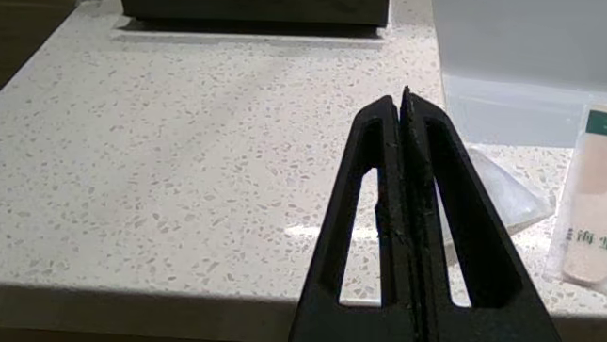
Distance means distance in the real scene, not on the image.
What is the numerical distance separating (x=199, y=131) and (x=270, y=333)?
0.484 ft

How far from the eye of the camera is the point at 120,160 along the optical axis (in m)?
0.381

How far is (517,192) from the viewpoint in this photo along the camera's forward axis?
1.089 feet

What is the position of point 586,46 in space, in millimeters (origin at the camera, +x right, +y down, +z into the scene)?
(309, -135, 637)

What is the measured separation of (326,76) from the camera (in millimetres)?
446

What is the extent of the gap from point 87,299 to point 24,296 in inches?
1.27

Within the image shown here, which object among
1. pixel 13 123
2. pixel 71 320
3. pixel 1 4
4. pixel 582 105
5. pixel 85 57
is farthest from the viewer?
pixel 582 105

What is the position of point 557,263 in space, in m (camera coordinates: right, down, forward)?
(0.129, 0.047, 0.302)

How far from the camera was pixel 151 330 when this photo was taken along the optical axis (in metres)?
0.322

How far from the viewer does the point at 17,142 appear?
399 millimetres

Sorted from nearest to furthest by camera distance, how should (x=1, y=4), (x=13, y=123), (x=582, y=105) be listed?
(x=13, y=123), (x=1, y=4), (x=582, y=105)

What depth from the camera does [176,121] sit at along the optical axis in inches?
16.14

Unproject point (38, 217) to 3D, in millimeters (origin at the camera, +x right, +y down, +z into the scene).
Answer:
(-145, 25, 349)

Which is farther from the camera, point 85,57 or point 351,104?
point 85,57

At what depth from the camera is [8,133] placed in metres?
0.406

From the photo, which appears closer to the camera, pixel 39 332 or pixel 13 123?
pixel 39 332

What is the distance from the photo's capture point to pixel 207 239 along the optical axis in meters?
0.329

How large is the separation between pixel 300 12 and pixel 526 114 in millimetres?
298

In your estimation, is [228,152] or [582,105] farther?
[582,105]

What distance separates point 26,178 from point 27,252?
6.1 centimetres

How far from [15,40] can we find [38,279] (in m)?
0.347

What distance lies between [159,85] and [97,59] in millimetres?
65

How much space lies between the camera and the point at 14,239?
336 millimetres
